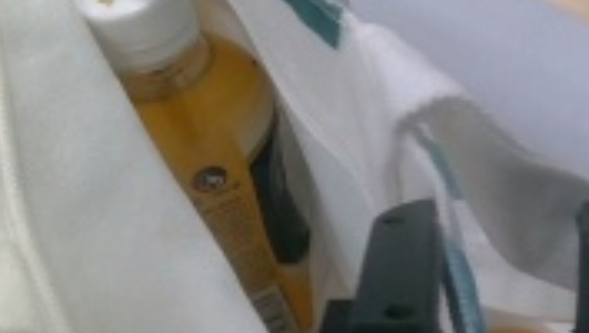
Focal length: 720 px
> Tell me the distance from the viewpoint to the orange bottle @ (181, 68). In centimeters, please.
Around 21.8 centimeters
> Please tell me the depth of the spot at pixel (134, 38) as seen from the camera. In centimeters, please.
Around 20.6 centimeters
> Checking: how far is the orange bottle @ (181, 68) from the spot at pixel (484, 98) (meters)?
Around 0.217 meters
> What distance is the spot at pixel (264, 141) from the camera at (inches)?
Around 9.3 inches
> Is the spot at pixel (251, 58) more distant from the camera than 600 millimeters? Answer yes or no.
No
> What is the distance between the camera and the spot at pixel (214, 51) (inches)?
Around 9.0 inches
